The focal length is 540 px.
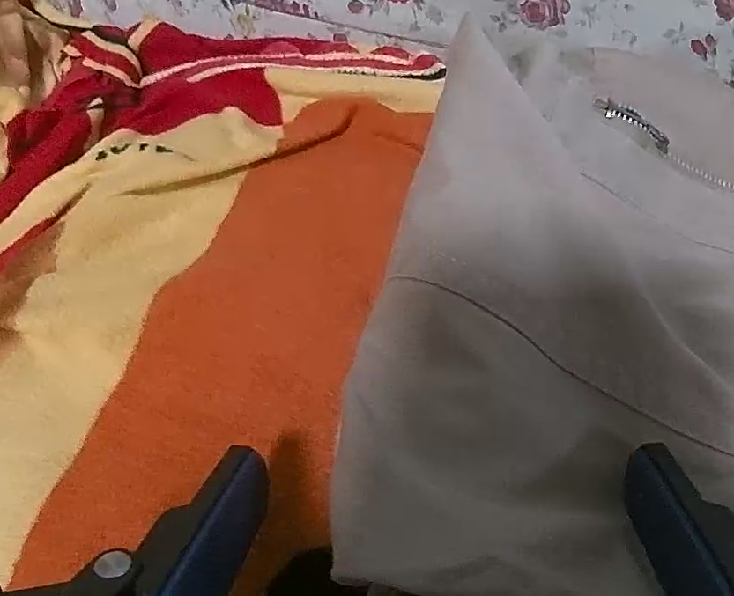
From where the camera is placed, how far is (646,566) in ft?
0.284

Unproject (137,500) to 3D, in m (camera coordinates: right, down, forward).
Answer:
(-0.061, 0.052, 0.126)

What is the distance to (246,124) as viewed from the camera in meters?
0.238

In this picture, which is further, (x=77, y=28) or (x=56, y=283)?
(x=77, y=28)

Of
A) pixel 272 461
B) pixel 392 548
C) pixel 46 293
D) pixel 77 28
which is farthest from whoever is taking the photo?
pixel 77 28

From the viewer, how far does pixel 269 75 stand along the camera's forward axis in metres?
0.259

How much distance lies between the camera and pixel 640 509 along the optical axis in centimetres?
9.0

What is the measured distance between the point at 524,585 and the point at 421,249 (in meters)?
0.076

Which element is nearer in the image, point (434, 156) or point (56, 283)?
point (434, 156)

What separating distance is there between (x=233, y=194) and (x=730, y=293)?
0.178 metres

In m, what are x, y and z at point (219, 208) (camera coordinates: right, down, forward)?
(-0.057, -0.034, 0.201)

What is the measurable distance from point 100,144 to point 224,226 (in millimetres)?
117

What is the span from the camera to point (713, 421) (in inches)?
4.19

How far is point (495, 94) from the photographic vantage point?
0.155 m

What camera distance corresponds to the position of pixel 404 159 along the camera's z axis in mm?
209

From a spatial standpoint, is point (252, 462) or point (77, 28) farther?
point (77, 28)

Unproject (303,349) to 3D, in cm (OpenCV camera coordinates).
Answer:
(-1.8, 1.4, 15.1)

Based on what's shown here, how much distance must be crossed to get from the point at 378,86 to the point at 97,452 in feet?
0.625

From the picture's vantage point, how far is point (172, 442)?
136 mm

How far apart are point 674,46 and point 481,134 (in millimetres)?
157

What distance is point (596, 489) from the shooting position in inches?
3.90

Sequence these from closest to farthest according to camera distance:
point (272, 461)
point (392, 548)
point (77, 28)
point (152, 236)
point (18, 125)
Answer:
point (392, 548), point (272, 461), point (152, 236), point (18, 125), point (77, 28)

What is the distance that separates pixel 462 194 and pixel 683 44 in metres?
0.182
